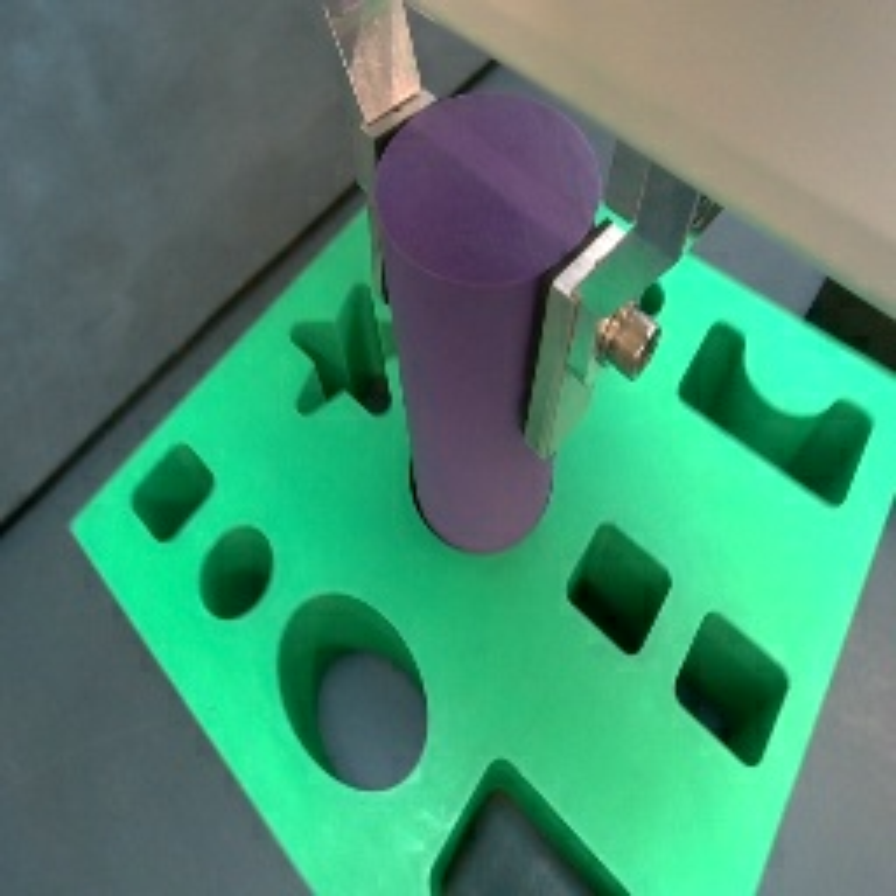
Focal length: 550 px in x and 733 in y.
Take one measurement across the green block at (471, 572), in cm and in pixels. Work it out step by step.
Real size ≈ 26.7 cm
Opposite edges: (74, 527), (850, 616)
Size in pixels = √((850 - 74)² + (616 - 527)²) = 781 px
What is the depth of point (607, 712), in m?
0.164
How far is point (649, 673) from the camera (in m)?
0.167
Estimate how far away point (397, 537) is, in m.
0.193
